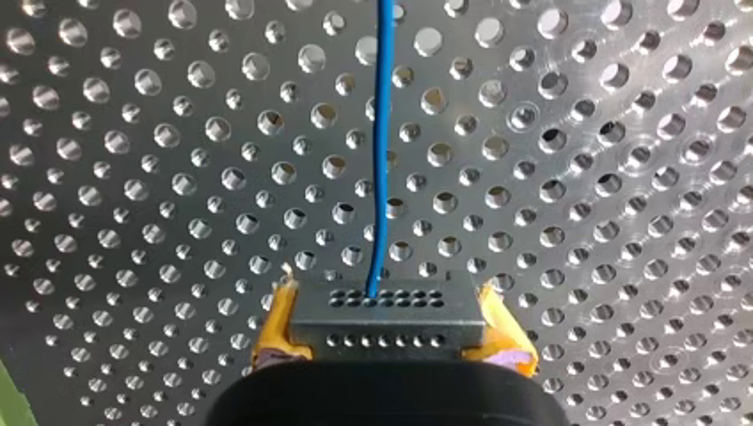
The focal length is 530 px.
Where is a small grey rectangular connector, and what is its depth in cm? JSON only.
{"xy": [420, 323], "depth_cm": 11.3}
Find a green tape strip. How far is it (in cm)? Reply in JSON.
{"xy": [16, 409], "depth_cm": 27.9}
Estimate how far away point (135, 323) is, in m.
0.246
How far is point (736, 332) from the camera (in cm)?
23.0
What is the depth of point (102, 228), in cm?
22.2
